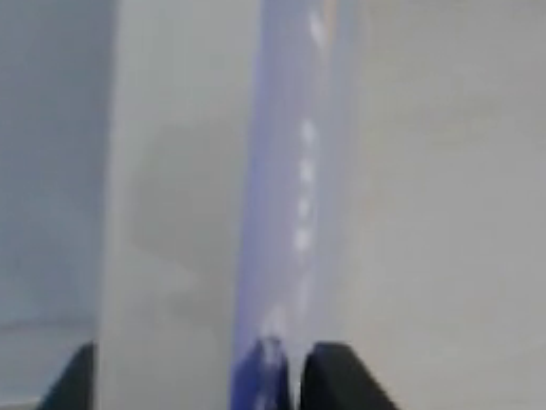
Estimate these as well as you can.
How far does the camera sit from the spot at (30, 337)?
That's 29.1 cm.
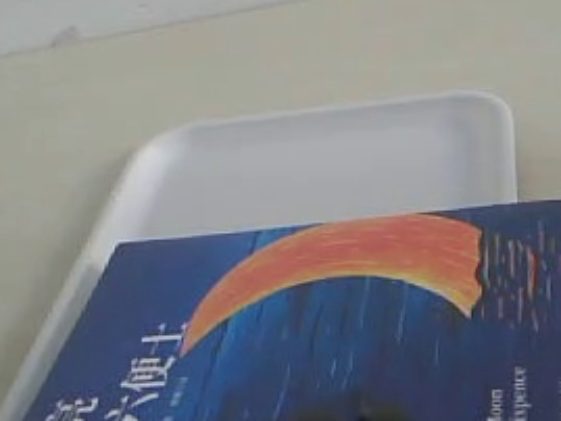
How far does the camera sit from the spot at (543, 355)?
That's 33.9 cm.
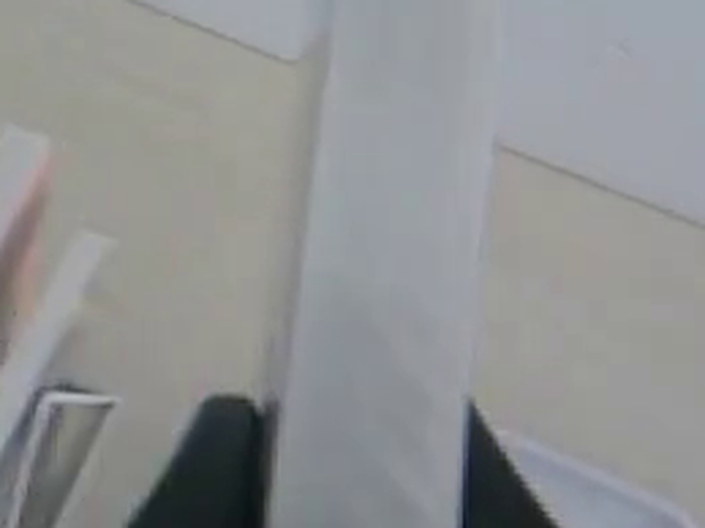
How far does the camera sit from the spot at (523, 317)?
That's 71.3 cm.
